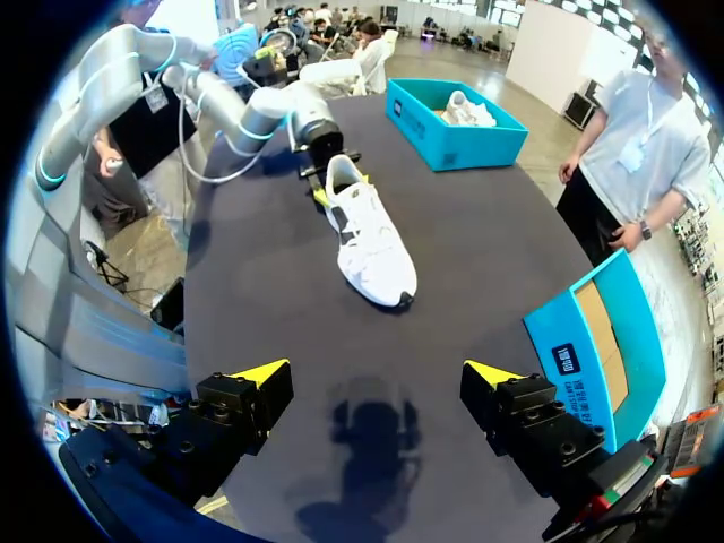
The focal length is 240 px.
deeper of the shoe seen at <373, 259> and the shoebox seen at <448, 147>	shoebox
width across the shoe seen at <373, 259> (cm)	9.4
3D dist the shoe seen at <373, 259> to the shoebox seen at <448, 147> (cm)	35.7
